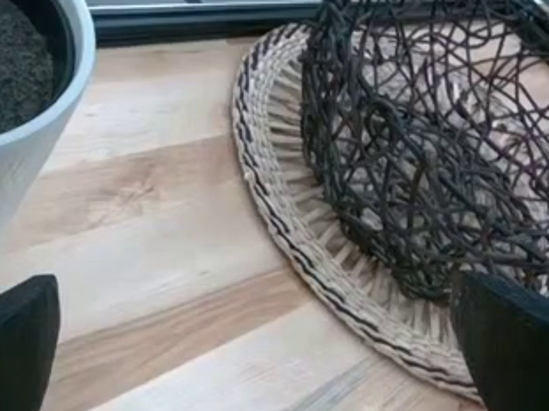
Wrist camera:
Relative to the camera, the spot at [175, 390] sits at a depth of 275 millimetres.
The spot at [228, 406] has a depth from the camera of 284 millimetres.
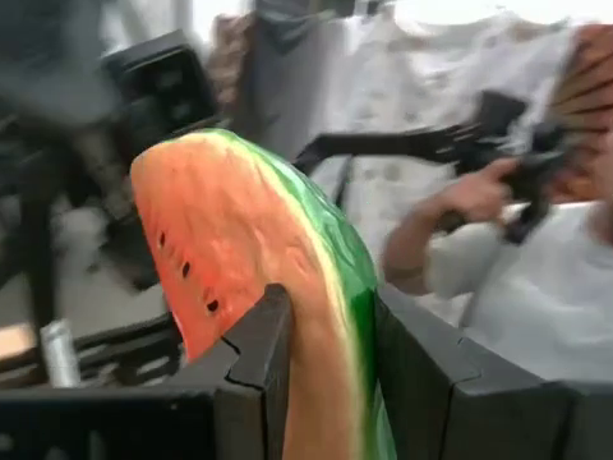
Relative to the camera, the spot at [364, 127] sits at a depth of 2315 millimetres.
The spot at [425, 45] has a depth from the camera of 2103 millimetres.
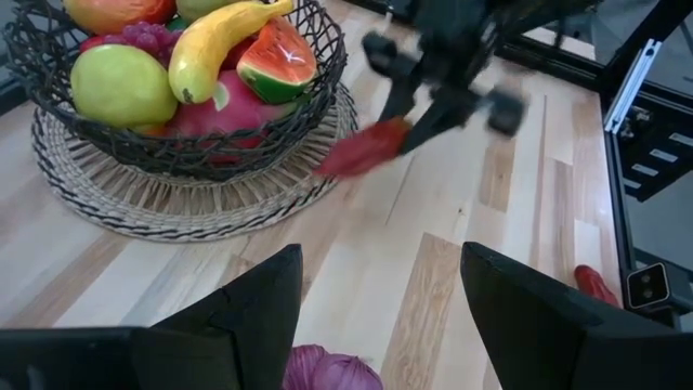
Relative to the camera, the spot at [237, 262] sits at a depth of 340 millimetres.
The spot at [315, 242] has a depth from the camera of 366 millimetres.
